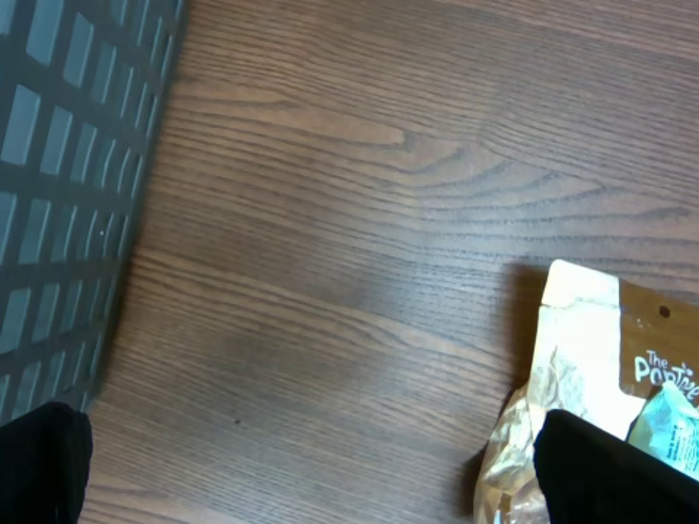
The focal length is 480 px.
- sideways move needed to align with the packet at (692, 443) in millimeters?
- Right by 195 millimeters.
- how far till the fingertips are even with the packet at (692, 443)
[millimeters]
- 102 millimeters.
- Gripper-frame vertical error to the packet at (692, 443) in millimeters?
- Down by 113 millimeters.
